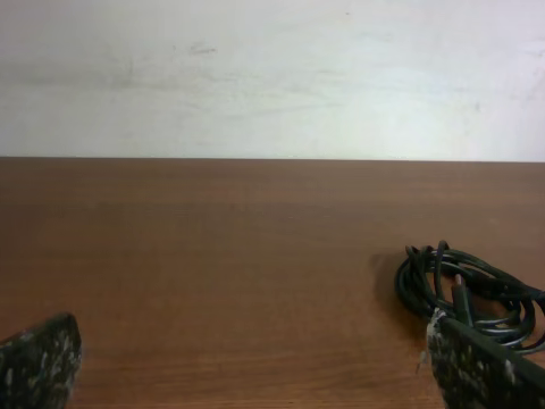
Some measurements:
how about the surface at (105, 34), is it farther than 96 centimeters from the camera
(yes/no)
no
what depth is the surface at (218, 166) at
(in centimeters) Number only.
60.0
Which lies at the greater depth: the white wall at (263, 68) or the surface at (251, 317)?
white wall at (263, 68)
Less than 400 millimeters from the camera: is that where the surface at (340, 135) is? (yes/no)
no
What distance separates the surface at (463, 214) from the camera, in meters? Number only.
0.507
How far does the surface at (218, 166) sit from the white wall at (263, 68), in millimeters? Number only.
168
